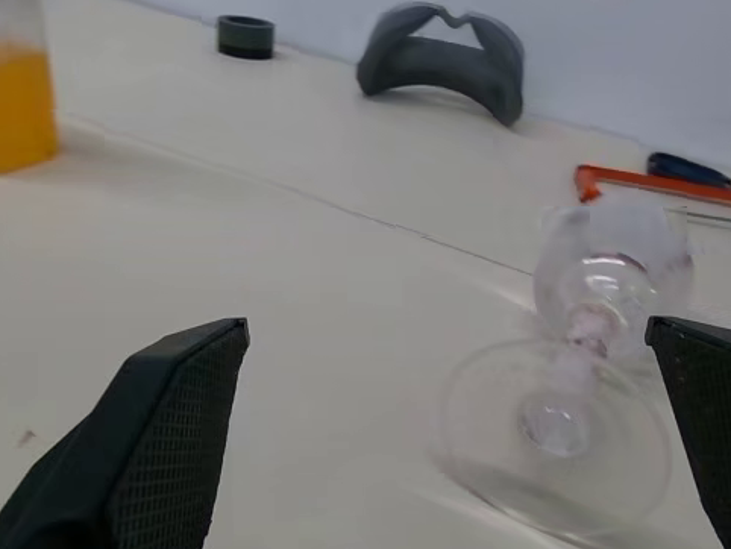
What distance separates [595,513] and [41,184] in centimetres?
33.3

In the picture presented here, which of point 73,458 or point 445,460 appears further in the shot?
point 445,460

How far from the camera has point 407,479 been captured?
0.200 meters

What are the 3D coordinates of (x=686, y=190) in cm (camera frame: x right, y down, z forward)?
(27.3, -7.2, 49.3)

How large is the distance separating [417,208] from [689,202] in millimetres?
256

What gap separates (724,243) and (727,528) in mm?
410

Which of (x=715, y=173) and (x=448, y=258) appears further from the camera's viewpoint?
(x=715, y=173)

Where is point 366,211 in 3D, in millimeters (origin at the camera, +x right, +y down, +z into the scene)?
(1, -39, 376)

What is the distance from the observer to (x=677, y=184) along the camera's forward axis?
0.494 metres

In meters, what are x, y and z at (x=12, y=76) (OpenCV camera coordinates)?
(-0.192, -0.108, 0.330)

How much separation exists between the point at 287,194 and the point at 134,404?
318mm

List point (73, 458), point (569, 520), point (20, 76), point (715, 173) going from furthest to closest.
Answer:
point (715, 173), point (20, 76), point (569, 520), point (73, 458)

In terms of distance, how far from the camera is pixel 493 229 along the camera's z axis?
377mm

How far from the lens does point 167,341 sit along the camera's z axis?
0.283 feet

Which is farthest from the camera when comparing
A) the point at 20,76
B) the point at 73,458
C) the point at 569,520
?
the point at 20,76

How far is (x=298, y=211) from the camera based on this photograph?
363mm

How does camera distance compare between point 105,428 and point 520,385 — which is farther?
point 520,385

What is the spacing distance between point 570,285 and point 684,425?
0.148m

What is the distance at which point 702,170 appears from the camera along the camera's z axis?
1.752 feet

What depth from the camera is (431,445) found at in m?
0.214

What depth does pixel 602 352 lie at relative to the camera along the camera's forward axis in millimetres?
239

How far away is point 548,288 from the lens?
24.5 cm
